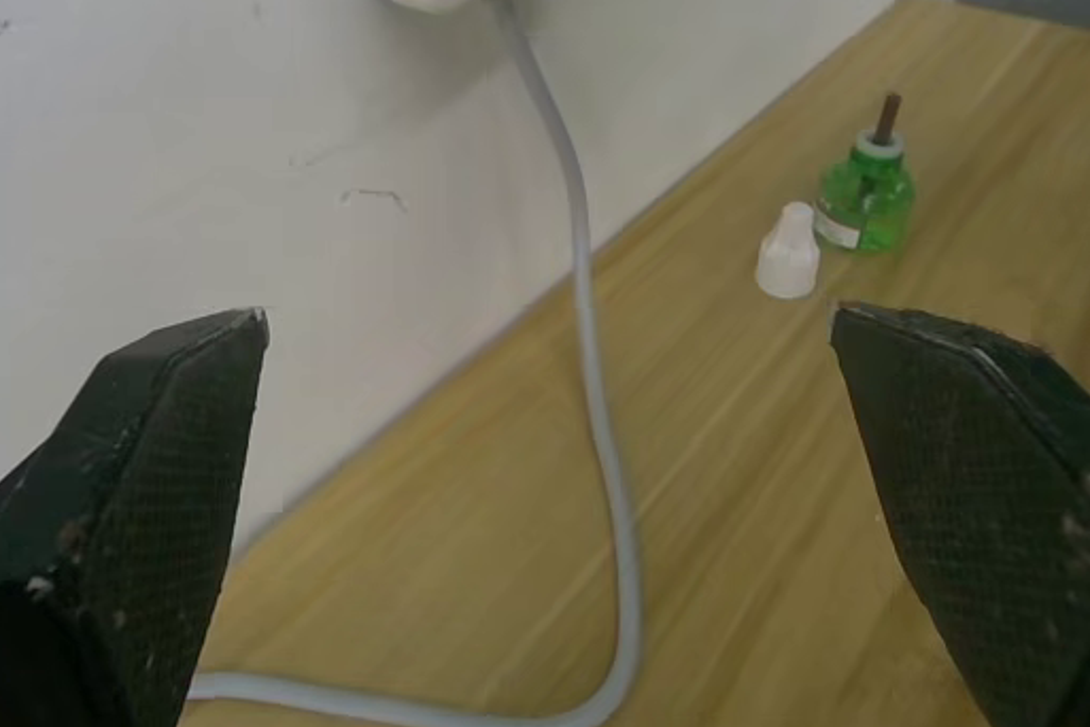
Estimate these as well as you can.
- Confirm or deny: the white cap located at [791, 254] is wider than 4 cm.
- No.
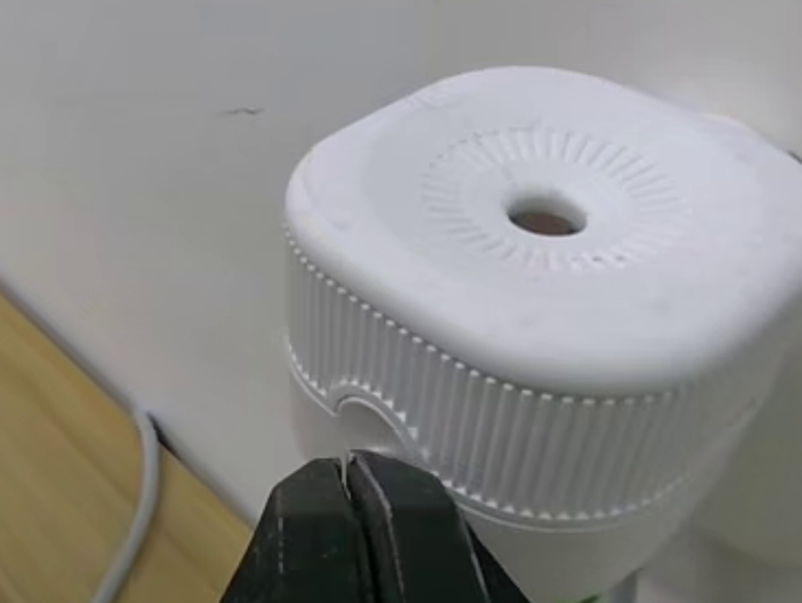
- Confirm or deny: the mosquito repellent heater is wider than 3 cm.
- Yes.
